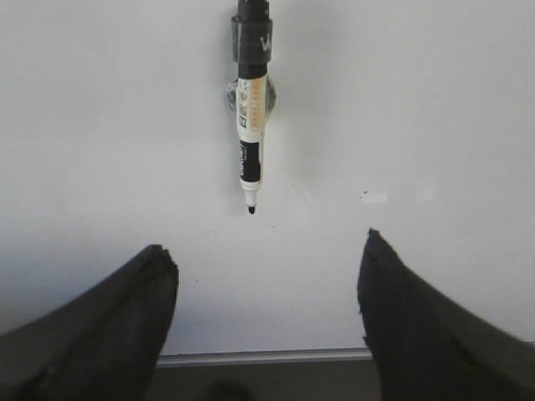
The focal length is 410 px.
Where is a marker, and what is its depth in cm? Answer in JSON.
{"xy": [252, 22], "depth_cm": 21.0}
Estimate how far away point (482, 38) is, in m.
0.25
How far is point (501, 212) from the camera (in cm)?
31.9
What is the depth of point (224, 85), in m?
0.26
